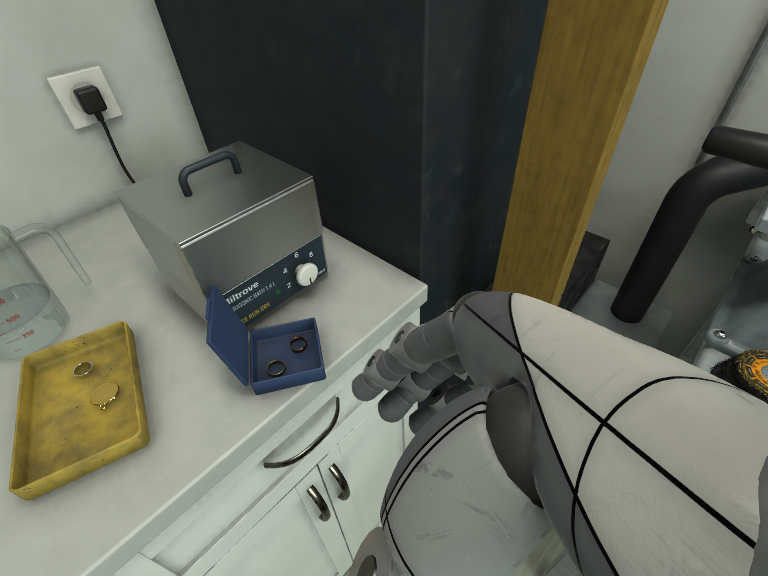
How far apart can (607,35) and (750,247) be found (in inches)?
20.98

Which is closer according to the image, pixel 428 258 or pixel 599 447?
pixel 599 447

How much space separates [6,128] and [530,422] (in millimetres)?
901

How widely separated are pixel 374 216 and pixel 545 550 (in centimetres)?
108.4

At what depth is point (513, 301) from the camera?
4.48 inches

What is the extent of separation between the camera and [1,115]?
25.38 inches

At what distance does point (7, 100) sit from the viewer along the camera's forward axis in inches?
25.28

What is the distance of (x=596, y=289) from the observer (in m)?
0.985

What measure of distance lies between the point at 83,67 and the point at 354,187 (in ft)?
1.709

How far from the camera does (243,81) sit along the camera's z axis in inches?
26.06

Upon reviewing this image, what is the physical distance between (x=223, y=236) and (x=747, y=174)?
2.593 ft

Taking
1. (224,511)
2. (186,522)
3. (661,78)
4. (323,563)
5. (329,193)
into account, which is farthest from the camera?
(323,563)

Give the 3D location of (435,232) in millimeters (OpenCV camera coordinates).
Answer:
(74, -80, 589)

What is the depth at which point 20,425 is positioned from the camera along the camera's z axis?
44.7 cm

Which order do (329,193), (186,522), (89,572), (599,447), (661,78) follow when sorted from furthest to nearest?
1. (661,78)
2. (329,193)
3. (186,522)
4. (89,572)
5. (599,447)

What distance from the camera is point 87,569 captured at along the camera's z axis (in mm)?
365

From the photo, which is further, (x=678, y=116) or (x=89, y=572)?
(x=678, y=116)

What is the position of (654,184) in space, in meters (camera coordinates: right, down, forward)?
(0.579, -0.222, 0.877)

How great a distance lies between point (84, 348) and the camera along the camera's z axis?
0.543 m

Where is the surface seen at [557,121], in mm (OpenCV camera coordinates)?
(178, -171, 420)

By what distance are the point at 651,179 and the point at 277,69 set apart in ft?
2.573

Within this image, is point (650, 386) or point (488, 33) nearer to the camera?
point (650, 386)

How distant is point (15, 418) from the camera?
18.82 inches
